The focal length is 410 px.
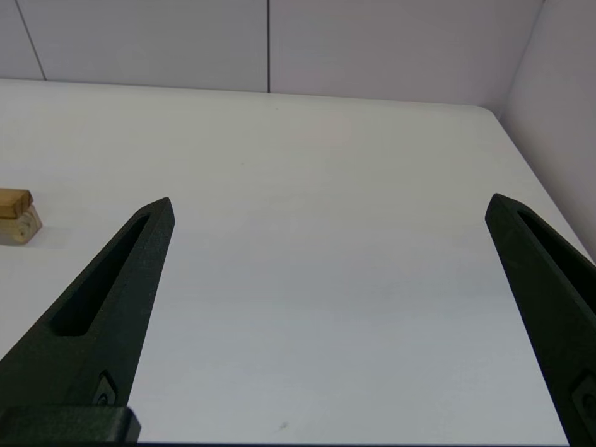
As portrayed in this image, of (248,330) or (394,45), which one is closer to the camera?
(248,330)

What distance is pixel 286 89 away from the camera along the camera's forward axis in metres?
0.710

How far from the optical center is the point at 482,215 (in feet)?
1.618

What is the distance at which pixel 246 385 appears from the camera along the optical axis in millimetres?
318

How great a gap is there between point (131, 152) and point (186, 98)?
18.9 cm

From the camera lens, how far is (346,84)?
70.1 centimetres

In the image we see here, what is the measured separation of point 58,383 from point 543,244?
0.356 feet

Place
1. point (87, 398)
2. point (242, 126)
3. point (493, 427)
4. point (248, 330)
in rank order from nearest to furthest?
point (87, 398) < point (493, 427) < point (248, 330) < point (242, 126)

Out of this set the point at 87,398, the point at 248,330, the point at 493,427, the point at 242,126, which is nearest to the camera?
the point at 87,398

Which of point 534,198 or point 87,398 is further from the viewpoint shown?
point 534,198

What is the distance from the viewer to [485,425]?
0.993 feet

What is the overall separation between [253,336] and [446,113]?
537 millimetres

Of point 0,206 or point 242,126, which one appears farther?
point 242,126

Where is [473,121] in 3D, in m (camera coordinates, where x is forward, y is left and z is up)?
(0.683, -0.292, 0.170)

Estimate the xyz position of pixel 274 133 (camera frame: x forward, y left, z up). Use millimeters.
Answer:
(621, 37, 136)

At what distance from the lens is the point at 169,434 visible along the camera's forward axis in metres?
0.288

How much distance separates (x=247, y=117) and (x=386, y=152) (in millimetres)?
231

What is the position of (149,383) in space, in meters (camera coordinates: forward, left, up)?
(0.315, 0.117, -0.126)

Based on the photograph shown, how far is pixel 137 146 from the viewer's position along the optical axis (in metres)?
0.580

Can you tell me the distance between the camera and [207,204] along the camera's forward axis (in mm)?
485

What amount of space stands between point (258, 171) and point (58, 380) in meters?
0.486

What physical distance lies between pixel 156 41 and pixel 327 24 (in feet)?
0.923

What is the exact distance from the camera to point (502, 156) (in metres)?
0.601
